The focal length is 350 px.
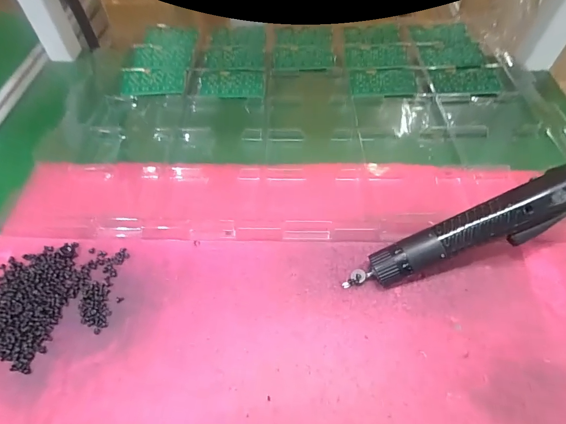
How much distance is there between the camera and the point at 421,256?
0.326 meters

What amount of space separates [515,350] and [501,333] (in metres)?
0.016

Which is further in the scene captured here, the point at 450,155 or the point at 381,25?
the point at 381,25

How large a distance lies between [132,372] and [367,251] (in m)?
0.244

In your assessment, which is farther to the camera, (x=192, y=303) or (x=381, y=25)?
(x=381, y=25)

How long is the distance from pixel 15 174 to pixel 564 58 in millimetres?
1192

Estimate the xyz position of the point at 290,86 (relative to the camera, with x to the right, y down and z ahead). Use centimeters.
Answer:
(1.0, -18.4, 52.1)

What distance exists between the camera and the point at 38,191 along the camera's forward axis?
0.388 m

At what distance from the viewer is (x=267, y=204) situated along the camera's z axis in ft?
1.306

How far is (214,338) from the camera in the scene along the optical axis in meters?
0.311

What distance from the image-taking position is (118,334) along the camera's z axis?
0.314 metres

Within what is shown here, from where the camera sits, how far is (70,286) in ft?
1.098

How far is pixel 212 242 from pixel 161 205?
78 millimetres

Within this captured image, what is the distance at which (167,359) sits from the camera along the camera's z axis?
0.300 meters

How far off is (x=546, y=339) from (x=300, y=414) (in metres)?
0.222

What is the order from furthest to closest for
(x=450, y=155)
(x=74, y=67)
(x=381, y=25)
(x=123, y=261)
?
(x=381, y=25) → (x=74, y=67) → (x=450, y=155) → (x=123, y=261)

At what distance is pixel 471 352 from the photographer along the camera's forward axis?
0.311 m

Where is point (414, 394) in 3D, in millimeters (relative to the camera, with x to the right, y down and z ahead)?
(106, 148, 293)

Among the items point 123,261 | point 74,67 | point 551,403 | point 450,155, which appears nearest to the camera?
point 551,403

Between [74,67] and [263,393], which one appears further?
[74,67]

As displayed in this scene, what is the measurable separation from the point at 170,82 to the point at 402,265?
411 millimetres

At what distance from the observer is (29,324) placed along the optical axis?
0.310 m

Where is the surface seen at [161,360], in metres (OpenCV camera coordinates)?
(-0.105, 0.127, 0.299)
